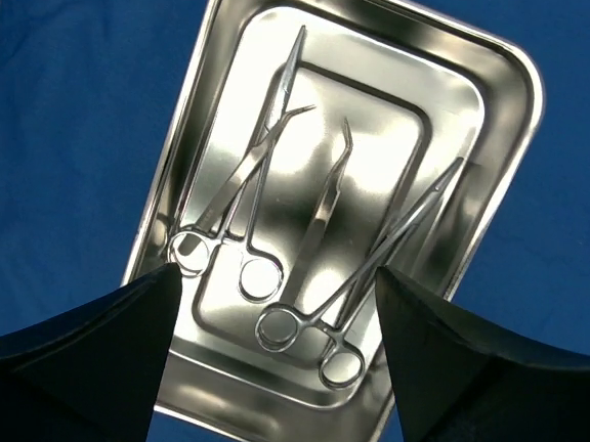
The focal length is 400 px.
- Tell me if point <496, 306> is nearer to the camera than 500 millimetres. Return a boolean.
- true
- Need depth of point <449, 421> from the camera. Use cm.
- 8.0 centimetres
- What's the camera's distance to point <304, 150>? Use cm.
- 23.1 centimetres
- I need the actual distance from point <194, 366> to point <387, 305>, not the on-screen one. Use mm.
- 172 millimetres
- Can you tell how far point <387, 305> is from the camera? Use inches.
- 5.2 inches
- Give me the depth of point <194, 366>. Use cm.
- 25.9 centimetres
